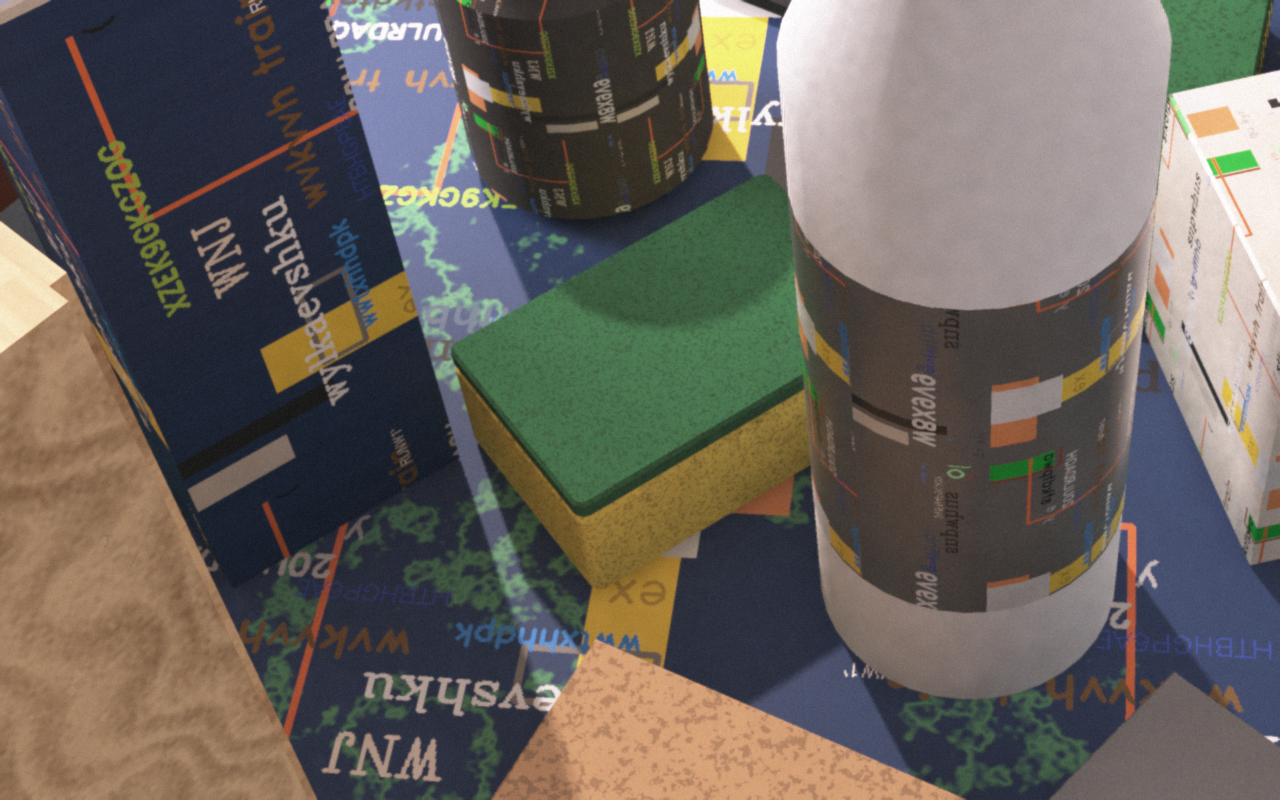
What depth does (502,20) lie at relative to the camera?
0.598 metres

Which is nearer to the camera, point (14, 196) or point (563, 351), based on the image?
point (563, 351)

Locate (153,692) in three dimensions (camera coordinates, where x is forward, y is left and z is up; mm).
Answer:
(381, 85, -51)

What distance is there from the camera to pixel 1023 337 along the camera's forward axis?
437mm

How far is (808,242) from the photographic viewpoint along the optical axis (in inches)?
17.58

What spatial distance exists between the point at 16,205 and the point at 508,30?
15.9 centimetres

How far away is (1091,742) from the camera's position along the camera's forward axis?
536 mm

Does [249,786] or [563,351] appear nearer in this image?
[249,786]

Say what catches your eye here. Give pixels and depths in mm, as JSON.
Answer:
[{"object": "sponge", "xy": [650, 385], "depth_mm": 569}]

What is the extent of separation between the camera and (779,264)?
1.937 ft

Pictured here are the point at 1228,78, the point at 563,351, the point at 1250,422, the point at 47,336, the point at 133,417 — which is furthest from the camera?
the point at 1228,78

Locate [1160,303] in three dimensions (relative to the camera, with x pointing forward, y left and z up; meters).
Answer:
(0.590, -0.141, 0.026)

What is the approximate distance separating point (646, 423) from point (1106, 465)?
0.410ft

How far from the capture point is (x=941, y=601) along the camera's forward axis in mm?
514

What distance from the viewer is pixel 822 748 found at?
0.503 meters

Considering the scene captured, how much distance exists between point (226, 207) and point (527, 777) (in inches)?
5.87

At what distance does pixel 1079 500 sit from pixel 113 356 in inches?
9.43

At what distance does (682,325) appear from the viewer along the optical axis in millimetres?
581
